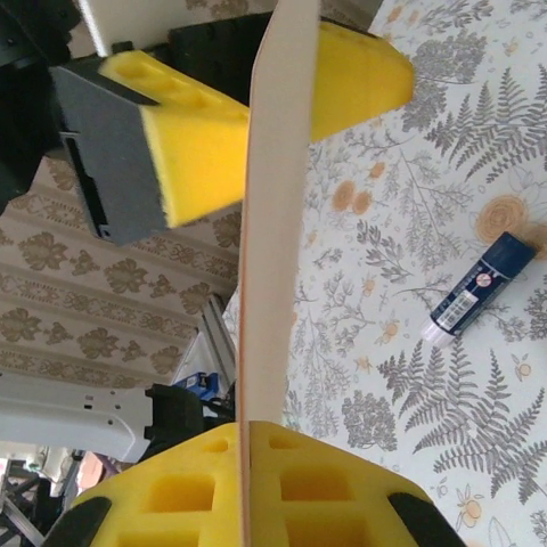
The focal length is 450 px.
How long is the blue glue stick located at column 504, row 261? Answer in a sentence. Taking its longest dimension, the blue glue stick located at column 504, row 261 measures about 0.097 metres.
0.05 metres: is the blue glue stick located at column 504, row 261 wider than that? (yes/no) No.
